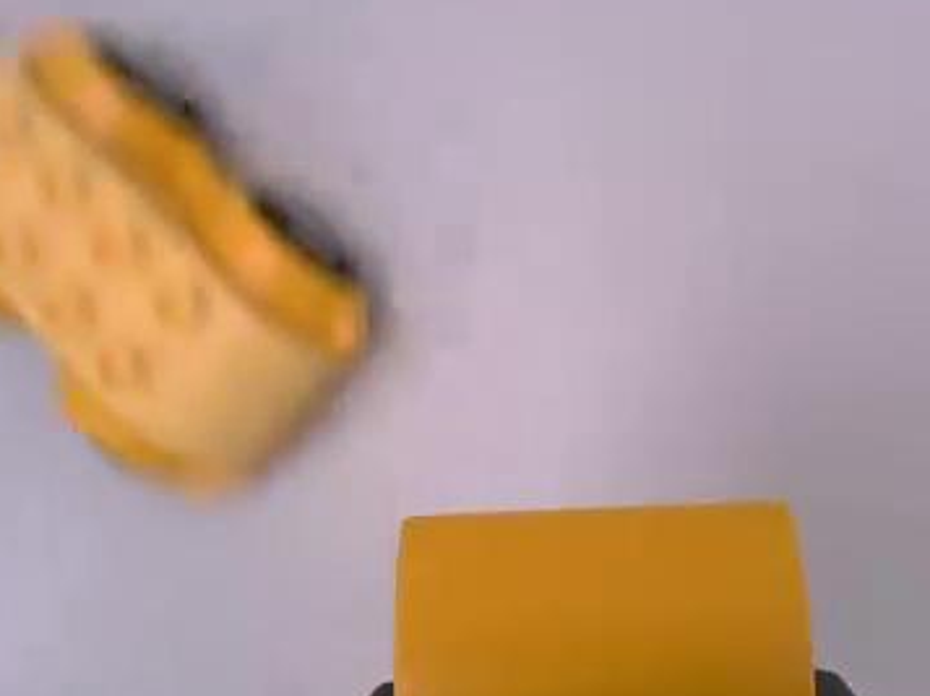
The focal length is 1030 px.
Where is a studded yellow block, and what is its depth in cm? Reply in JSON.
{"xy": [71, 212], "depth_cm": 19.4}
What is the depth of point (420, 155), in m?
0.228
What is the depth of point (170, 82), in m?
0.235
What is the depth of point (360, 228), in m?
0.230
